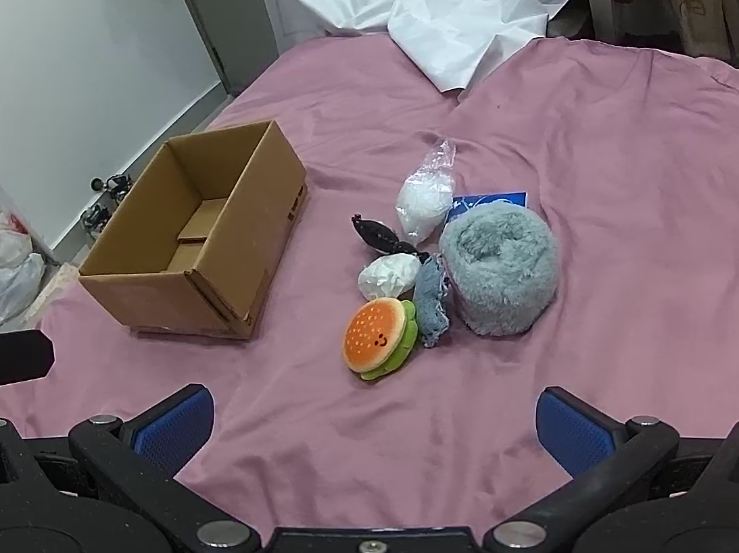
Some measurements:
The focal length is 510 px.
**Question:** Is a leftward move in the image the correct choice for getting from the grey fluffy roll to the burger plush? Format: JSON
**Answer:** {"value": "yes"}

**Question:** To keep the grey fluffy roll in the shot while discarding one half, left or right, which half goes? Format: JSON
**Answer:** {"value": "left"}

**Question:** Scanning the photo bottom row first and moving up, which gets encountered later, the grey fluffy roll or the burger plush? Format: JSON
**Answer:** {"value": "the grey fluffy roll"}

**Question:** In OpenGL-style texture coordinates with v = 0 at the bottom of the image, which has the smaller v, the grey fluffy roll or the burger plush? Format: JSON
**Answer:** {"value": "the burger plush"}

